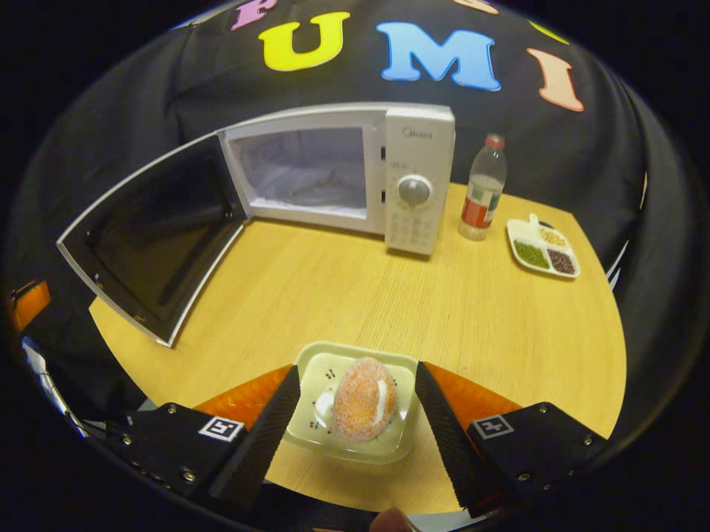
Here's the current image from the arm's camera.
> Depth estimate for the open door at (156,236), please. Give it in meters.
0.255 meters
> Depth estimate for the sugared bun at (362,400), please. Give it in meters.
0.179 meters
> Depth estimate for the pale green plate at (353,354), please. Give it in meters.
0.260 meters
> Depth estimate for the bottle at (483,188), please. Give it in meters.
0.327 meters
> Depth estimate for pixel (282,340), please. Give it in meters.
0.289 meters
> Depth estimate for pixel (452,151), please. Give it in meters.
0.238 meters
